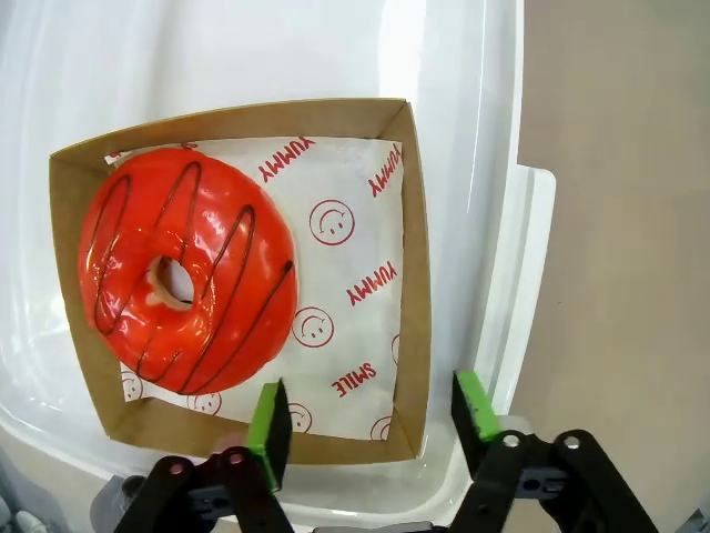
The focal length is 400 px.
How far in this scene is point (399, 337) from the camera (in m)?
0.16

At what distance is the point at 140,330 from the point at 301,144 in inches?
3.63

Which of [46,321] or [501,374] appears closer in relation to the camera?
[501,374]

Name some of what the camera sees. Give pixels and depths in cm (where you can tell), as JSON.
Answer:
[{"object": "brown cardboard box", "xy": [413, 279], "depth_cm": 14.5}, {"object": "red-glazed donut", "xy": [182, 272]}]

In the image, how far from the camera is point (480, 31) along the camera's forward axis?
0.443 feet

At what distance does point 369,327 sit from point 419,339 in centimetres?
2.7

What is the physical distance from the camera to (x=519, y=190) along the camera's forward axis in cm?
13.3

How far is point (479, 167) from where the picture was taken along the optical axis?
14.3 cm

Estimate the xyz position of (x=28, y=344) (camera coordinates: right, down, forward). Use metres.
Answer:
(-0.194, 0.043, 0.180)

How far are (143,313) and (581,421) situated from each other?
214 millimetres

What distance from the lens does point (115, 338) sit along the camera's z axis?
0.13m

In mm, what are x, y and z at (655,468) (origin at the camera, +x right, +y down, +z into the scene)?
(201, 131, 190)

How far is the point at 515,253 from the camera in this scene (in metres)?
0.14

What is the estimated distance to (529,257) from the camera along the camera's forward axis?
13.6 centimetres

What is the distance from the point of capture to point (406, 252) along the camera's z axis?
149mm

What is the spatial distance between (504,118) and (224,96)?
110mm

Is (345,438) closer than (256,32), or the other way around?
(256,32)
